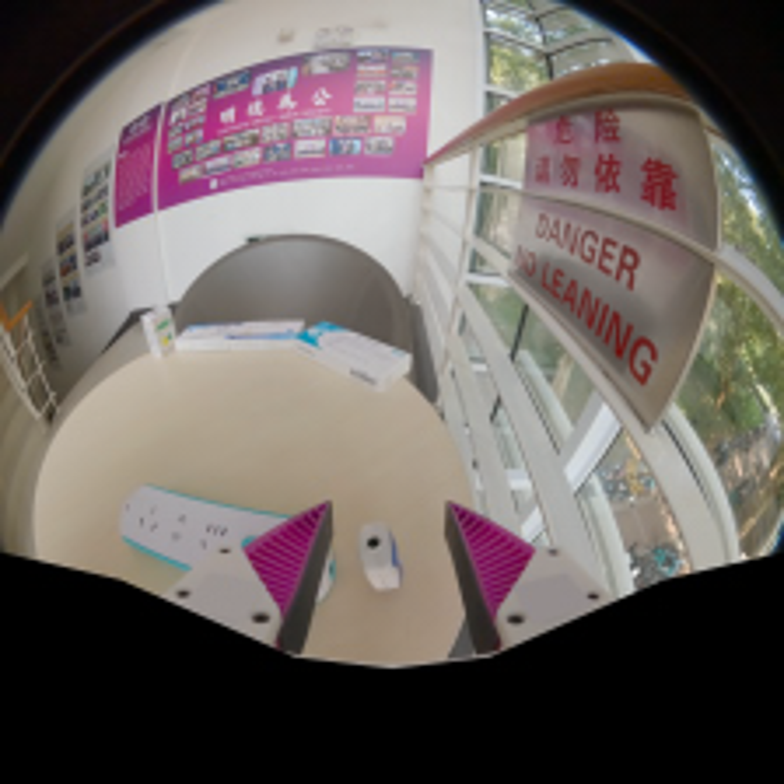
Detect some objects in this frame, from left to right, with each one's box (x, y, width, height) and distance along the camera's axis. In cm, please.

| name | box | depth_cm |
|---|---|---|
| white power strip | [119, 486, 168, 81] | 17.0 |
| gray chair | [175, 234, 238, 120] | 99.7 |
| white blue box | [175, 322, 129, 28] | 42.8 |
| white blue box | [294, 322, 119, 70] | 37.7 |

